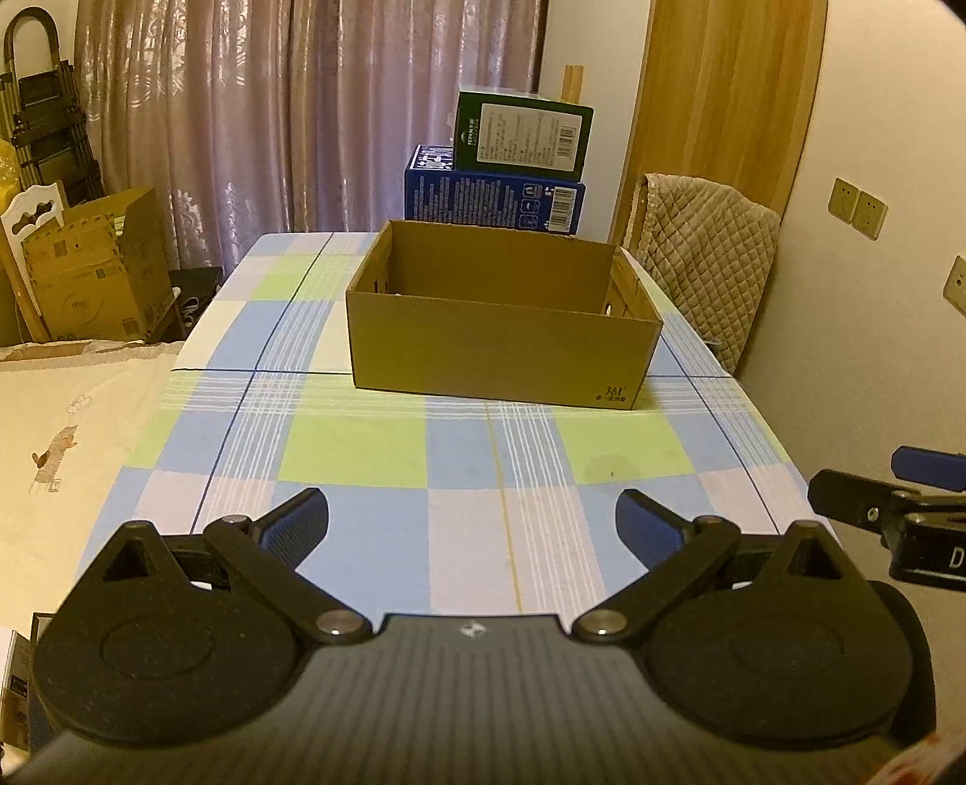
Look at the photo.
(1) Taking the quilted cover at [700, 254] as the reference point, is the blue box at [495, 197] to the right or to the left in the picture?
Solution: left
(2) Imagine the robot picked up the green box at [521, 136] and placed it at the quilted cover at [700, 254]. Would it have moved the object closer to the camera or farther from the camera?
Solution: farther
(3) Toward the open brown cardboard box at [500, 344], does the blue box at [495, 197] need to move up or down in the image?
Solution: down
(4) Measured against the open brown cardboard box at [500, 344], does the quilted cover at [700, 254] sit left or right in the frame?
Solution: right
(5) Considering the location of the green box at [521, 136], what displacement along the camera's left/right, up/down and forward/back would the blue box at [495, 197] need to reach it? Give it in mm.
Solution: right 37, up 79, back 59
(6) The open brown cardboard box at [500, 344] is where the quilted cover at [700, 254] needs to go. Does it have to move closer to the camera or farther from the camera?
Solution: closer
